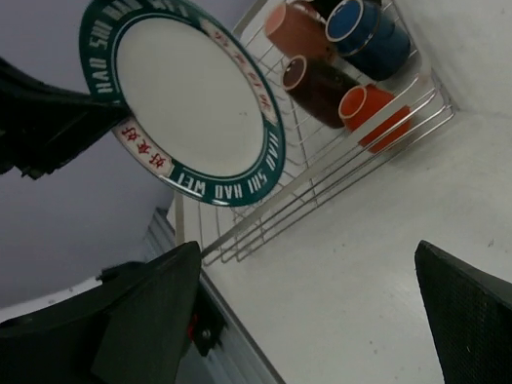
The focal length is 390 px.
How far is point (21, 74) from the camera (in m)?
0.340
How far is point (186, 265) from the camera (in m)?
0.127
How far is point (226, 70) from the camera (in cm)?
28.8
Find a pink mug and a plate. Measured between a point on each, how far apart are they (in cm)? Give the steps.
Pink mug: pixel (294, 25), depth ≈ 45.7 cm
Plate: pixel (205, 128), depth ≈ 33.0 cm
Offset across the image ≈ 15.9 cm
Depth offset = 45.7 - 33.0 = 12.7 cm
Straight-line distance = √(offset across the image² + depth offset²) = √(15.9² + 12.7²) = 20.3 cm
